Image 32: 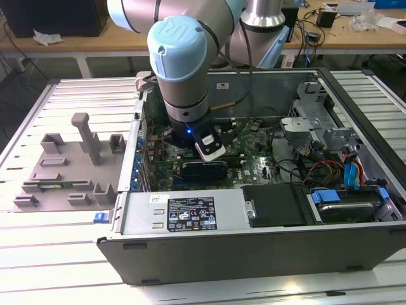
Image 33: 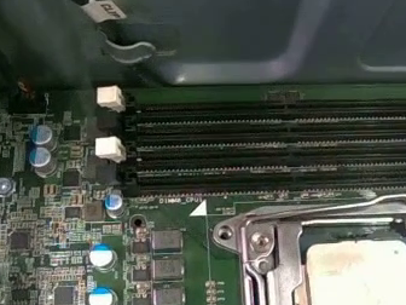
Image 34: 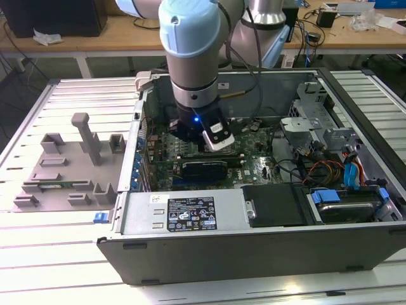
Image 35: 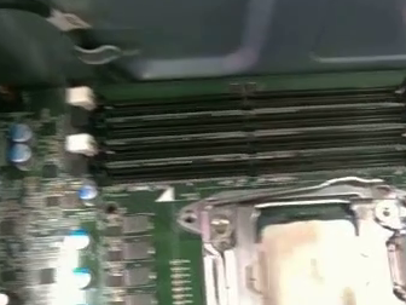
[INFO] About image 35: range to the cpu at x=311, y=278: 18.5 centimeters
